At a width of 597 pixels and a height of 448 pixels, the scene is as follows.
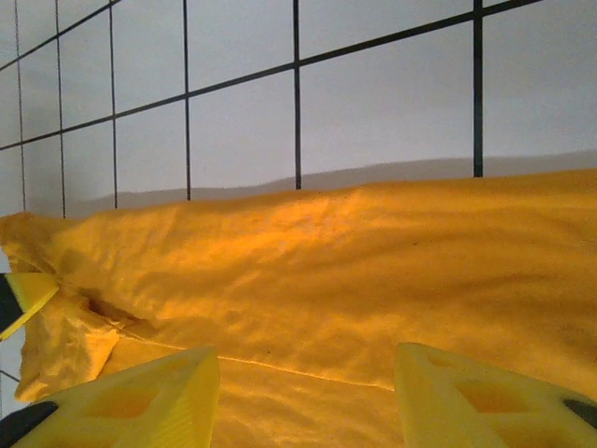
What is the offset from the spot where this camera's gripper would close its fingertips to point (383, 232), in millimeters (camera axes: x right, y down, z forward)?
(43, -32, 99)

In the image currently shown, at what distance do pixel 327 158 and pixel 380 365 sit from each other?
4.60 inches

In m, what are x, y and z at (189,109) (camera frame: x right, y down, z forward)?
(-0.081, -0.088, 0.274)

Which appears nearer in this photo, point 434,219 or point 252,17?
point 434,219

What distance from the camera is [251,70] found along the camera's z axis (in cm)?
24.1

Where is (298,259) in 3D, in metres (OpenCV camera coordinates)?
(0.000, 0.019, 0.222)

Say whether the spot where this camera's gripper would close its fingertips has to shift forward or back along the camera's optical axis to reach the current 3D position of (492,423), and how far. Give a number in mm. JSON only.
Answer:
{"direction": "back", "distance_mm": 36}

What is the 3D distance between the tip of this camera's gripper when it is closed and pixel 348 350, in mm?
118

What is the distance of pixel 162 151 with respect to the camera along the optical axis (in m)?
0.294

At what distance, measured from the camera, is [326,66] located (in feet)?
0.690

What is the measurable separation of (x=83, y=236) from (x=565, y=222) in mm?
345

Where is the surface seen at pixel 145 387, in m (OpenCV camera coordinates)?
(-0.029, 0.031, 0.070)

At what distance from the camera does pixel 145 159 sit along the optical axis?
307 millimetres

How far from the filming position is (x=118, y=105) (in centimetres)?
32.6

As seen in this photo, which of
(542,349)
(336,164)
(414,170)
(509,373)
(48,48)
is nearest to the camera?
(509,373)

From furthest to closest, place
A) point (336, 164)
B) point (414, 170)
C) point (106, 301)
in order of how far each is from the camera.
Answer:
point (106, 301)
point (336, 164)
point (414, 170)

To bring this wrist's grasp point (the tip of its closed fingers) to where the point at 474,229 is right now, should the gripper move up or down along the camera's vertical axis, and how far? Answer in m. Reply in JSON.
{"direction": "up", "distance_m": 0.034}

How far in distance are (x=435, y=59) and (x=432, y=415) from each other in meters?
0.165

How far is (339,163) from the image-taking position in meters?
0.208

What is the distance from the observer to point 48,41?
39.5cm

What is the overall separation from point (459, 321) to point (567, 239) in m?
0.057

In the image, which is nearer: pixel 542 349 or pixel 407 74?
pixel 542 349

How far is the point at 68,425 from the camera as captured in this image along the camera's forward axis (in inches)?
2.29

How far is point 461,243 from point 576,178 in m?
0.051

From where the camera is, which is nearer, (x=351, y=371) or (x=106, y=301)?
(x=351, y=371)

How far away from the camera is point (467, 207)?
0.169 m

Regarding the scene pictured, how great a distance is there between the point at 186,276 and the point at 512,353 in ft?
0.684
